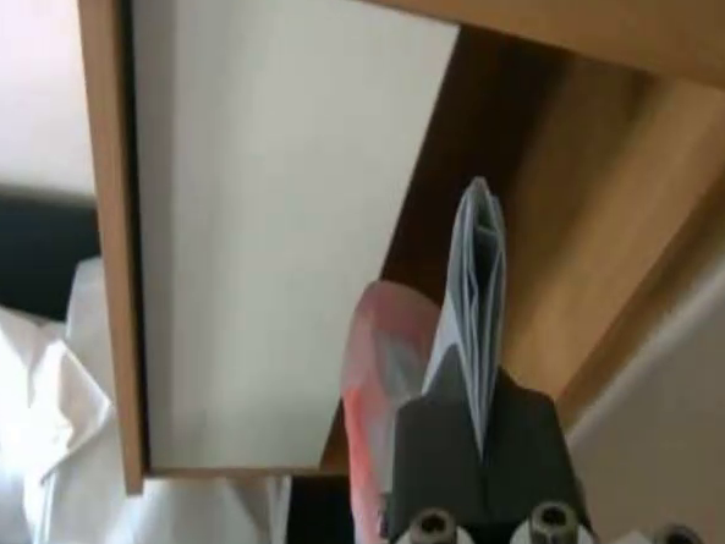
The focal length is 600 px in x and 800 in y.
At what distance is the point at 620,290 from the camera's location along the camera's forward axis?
0.460 metres

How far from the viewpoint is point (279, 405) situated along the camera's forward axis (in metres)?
0.470

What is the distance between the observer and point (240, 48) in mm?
280

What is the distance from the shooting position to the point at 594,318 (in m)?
0.489

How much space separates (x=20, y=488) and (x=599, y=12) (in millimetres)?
645

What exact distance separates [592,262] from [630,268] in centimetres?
4.6

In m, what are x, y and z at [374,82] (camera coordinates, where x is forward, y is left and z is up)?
(0.299, -0.007, 0.070)

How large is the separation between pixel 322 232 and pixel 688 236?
0.880ft

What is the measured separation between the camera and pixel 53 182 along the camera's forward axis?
741mm

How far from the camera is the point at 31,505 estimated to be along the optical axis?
2.038 feet

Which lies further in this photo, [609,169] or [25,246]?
[25,246]

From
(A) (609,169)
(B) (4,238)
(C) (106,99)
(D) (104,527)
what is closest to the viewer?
(C) (106,99)

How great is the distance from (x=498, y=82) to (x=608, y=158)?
20.7cm

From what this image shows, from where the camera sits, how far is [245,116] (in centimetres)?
30.2

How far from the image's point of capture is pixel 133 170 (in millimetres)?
311

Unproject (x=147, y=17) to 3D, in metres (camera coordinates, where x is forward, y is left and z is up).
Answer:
(0.265, 0.089, 0.080)

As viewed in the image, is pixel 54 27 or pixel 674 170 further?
pixel 54 27

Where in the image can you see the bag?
[477, 284]
